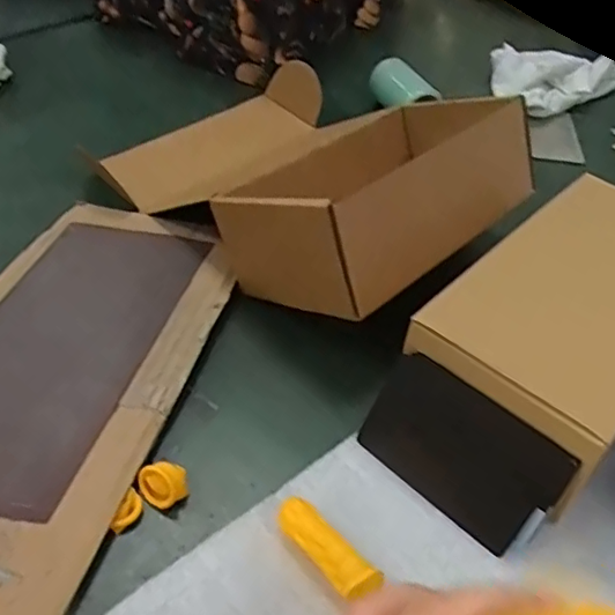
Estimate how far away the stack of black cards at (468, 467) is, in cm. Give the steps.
Opposite edges: (382, 387), (548, 509)
True size ≈ 9.4 cm
Size in pixels = √((548 − 382)² + (509 − 387)²) = 206 px
Focal length ≈ 650 px
Depth = focal length × true size / size in pixels = 650 × 9.4 / 206 = 29.7 cm
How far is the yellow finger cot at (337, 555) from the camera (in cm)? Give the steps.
Opposite edges: (280, 504), (370, 592)
True size ≈ 5.3 cm
Size in pixels = √((370 − 280)² + (592 − 504)²) = 126 px
Depth = focal length × true size / size in pixels = 650 × 5.3 / 126 = 27.3 cm
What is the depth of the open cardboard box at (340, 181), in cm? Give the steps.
Opposite edges: (111, 155), (498, 220)
True size ≈ 26.1 cm
Size in pixels = √((498 − 111)² + (220 − 155)²) = 392 px
Depth = focal length × true size / size in pixels = 650 × 26.1 / 392 = 43.3 cm
